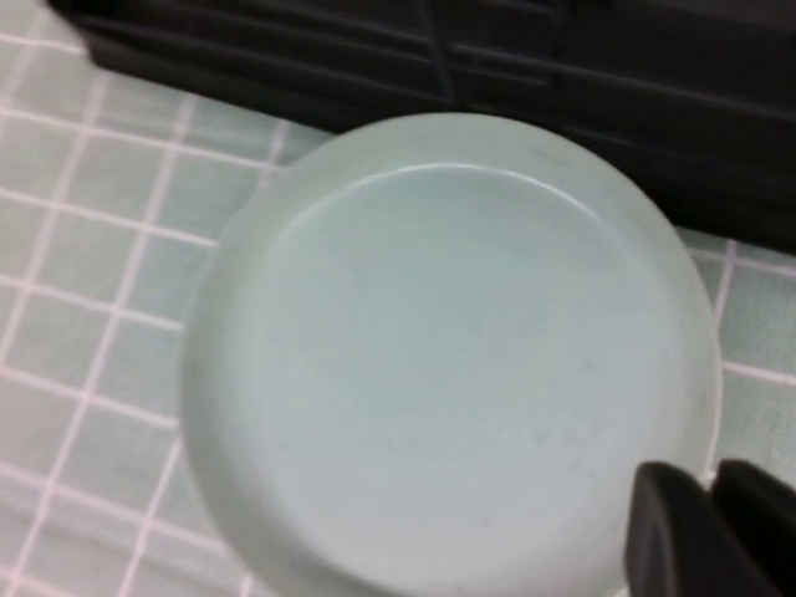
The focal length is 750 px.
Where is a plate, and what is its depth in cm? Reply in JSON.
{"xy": [449, 335], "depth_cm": 29.1}
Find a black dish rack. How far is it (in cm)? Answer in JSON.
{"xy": [675, 90], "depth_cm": 29.9}
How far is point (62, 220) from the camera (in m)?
0.36
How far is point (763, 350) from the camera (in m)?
0.28
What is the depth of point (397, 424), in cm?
29.3
